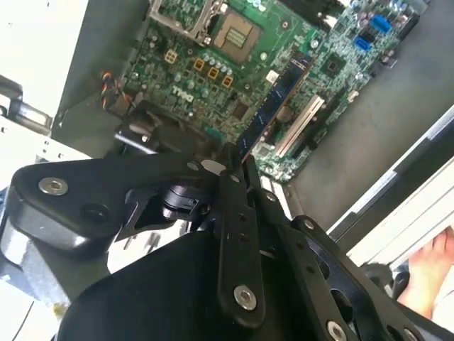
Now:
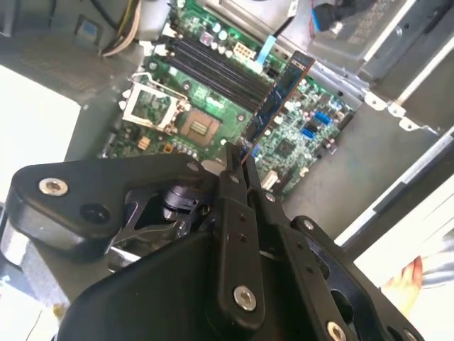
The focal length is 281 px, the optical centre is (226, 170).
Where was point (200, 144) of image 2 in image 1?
[235, 60]
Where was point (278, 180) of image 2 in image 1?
[323, 105]
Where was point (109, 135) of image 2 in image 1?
[129, 50]
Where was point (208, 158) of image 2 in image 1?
[243, 78]
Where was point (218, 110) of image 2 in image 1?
[259, 14]
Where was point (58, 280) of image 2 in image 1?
on the gripper
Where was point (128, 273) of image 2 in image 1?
on the gripper
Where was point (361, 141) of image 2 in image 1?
[433, 41]
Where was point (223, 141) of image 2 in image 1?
[263, 55]
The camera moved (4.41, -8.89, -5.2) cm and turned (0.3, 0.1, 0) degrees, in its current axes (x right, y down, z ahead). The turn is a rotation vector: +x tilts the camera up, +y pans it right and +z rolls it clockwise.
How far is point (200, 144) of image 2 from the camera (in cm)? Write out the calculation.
In image 1: (235, 60)
Lens distortion: small
Without the rotation = (235, 60) rotated by (-0.3, -0.1, 0) degrees = (234, 62)
Parallax in y = 62 - 144 = -82 px
Pixels from centre = 62 - 170 = -108 px
Depth = (focal length · move down - pixels from centre · move ahead) / parallax = (281 · (-8.89) - (-108) · (-5.2)) / (-82) = (-2498.09 - 561.6) / (-82) = -3059.69 / (-82) = 37.3 cm
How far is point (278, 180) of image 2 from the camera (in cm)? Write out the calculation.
In image 1: (323, 105)
Lens distortion: small
Without the rotation = (323, 105) rotated by (-0.3, -0.1, 0) degrees = (322, 107)
Parallax in y = 107 - 180 = -73 px
Pixels from centre = 107 - 170 = -63 px
Depth = (focal length · move down - pixels from centre · move ahead) / parallax = (281 · (-8.89) - (-63) · (-5.2)) / (-73) = (-2498.09 - 327.6) / (-73) = -2825.69 / (-73) = 38.7 cm
